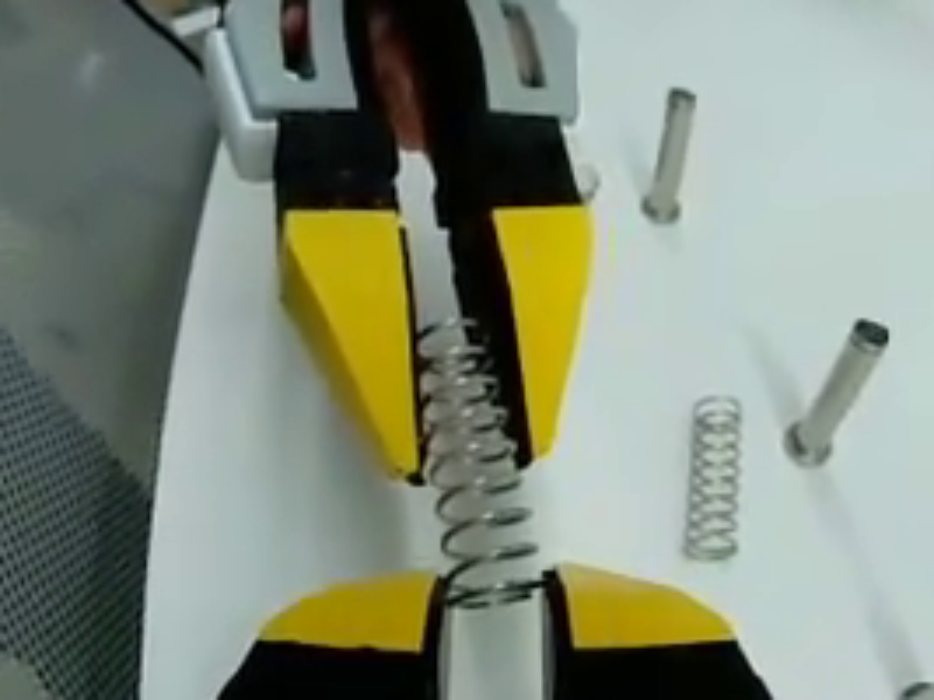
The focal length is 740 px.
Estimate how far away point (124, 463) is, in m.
0.249
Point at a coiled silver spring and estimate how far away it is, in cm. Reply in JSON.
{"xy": [467, 453], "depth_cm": 12.5}
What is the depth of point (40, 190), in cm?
26.0
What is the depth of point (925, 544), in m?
0.188
